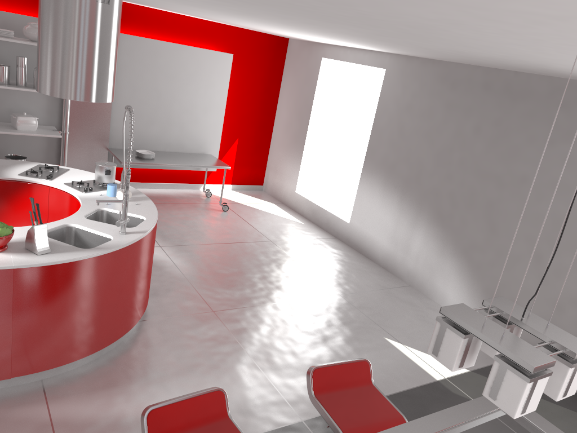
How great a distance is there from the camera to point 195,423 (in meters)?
2.18

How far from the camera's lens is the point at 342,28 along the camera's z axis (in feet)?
12.5

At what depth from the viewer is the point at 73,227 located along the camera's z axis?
12.1 feet

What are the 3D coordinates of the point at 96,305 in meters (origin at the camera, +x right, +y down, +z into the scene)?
(-1.32, 0.61, 3.42)

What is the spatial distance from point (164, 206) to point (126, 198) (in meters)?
3.58

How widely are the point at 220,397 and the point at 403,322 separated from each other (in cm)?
321

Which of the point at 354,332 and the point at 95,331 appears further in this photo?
the point at 354,332

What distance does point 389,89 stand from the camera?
629 centimetres

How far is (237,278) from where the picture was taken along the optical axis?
535cm

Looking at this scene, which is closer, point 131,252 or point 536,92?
point 131,252

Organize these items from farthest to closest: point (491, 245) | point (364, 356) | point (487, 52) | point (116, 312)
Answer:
point (491, 245) → point (364, 356) → point (116, 312) → point (487, 52)

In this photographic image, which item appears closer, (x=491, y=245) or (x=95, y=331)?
(x=95, y=331)

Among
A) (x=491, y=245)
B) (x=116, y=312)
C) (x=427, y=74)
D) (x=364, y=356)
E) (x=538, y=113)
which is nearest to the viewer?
(x=116, y=312)

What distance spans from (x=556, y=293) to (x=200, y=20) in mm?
5830

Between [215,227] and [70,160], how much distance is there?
213 cm

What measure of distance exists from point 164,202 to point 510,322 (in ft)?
20.7

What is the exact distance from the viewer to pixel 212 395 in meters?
2.25

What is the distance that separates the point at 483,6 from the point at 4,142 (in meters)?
6.22

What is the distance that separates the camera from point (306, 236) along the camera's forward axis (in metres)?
7.03

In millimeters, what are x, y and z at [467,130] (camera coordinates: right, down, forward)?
(1917, -918, 5338)

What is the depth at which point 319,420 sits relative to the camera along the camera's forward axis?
11.4 feet

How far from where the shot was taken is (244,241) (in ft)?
21.1

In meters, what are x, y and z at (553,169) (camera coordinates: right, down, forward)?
(2.43, -0.43, 4.58)
